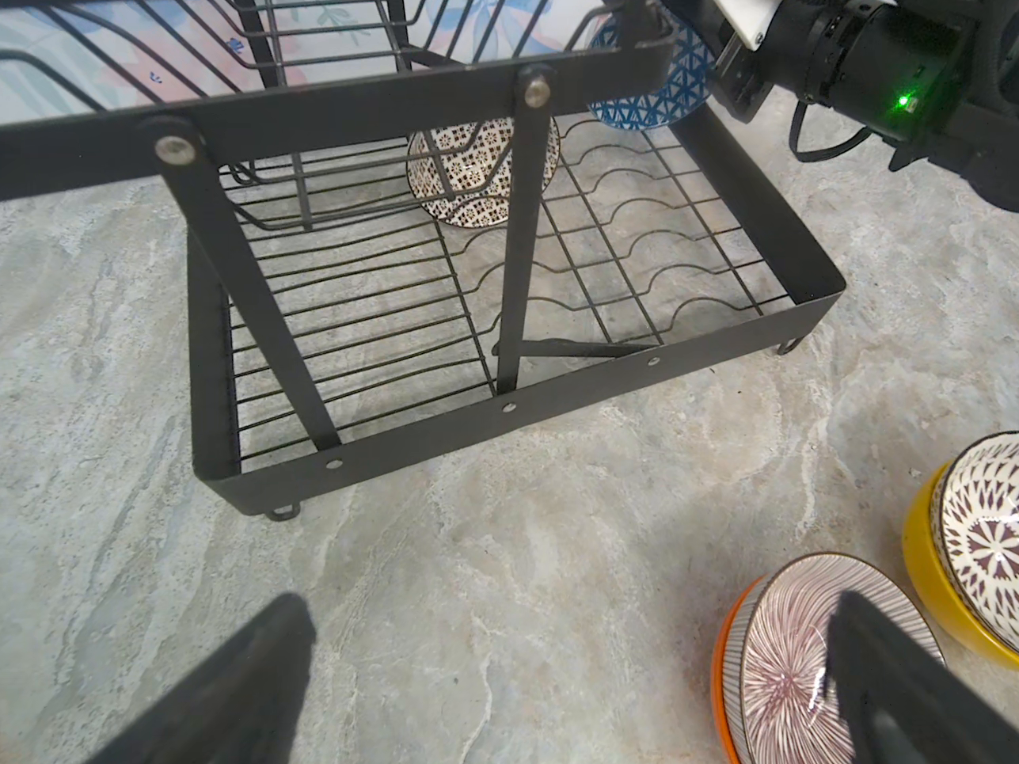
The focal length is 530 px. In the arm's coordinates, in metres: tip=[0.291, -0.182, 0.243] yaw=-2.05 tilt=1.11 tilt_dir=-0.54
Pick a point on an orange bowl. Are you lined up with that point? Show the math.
Orange bowl: at (724, 659)
Where the gripper would land if it went straight down: (513, 703)
Error right in the image ≈ 0.096 m
Error up in the image ≈ 0.013 m
Image right, in the arm's axes = (cos(yaw), sin(yaw)) = (cos(-2.05), sin(-2.05)) = (-0.461, -0.887)
Image up, in the arm's axes = (-sin(yaw), cos(yaw)) = (0.887, -0.461)
Move = error right * image right + error up * image up = 0.096 * (-0.461, -0.887) + 0.013 * (0.887, -0.461) = (-0.033, -0.091) m
New position = tip + move = (0.291, -0.182) + (-0.033, -0.091) = (0.258, -0.273) m
Distance to move = sqrt((-0.033)^2 + (-0.091)^2) = 0.097 m
Lined up (within 0.02 m)? 0.097 >= 0.02, so no
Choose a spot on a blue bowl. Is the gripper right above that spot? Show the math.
Blue bowl: at (652, 85)
Where the gripper would land if it went straight down: (513, 703)
Error right in the image ≈ 0.029 m
Error up in the image ≈ 0.152 m
Image right, in the arm's axes = (cos(yaw), sin(yaw)) = (cos(-2.05), sin(-2.05)) = (-0.461, -0.887)
Image up, in the arm's axes = (-sin(yaw), cos(yaw)) = (0.887, -0.461)
Move = error right * image right + error up * image up = 0.029 * (-0.461, -0.887) + 0.152 * (0.887, -0.461) = (0.121, -0.096) m
New position = tip + move = (0.291, -0.182) + (0.121, -0.096) = (0.412, -0.278) m
Distance to move = sqrt(0.121^2 + (-0.096)^2) = 0.154 m
Lined up (within 0.02 m)? 0.154 >= 0.02, so no
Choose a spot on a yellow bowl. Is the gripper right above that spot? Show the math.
Yellow bowl: at (924, 553)
Where the gripper would land if it went straight down: (513, 703)
Error right in the image ≈ 0.226 m
Error up in the image ≈ 0.062 m
Image right, in the arm's axes = (cos(yaw), sin(yaw)) = (cos(-2.05), sin(-2.05)) = (-0.461, -0.887)
Image up, in the arm's axes = (-sin(yaw), cos(yaw)) = (0.887, -0.461)
Move = error right * image right + error up * image up = 0.226 * (-0.461, -0.887) + 0.062 * (0.887, -0.461) = (-0.049, -0.229) m
New position = tip + move = (0.291, -0.182) + (-0.049, -0.229) = (0.242, -0.411) m
Distance to move = sqrt((-0.049)^2 + (-0.229)^2) = 0.234 m
Lined up (within 0.02 m)? 0.234 >= 0.02, so no
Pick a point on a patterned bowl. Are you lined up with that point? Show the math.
Patterned bowl: at (472, 174)
Where the gripper would land if it went straight down: (513, 703)
Error right in the image ≈ -0.054 m
Error up in the image ≈ 0.339 m
Image right, in the arm's axes = (cos(yaw), sin(yaw)) = (cos(-2.05), sin(-2.05)) = (-0.461, -0.887)
Image up, in the arm's axes = (-sin(yaw), cos(yaw)) = (0.887, -0.461)
Move = error right * image right + error up * image up = -0.054 * (-0.461, -0.887) + 0.339 * (0.887, -0.461) = (0.326, -0.108) m
New position = tip + move = (0.291, -0.182) + (0.326, -0.108) = (0.617, -0.290) m
Distance to move = sqrt(0.326^2 + (-0.108)^2) = 0.343 m
Lined up (within 0.02 m)? 0.343 >= 0.02, so no
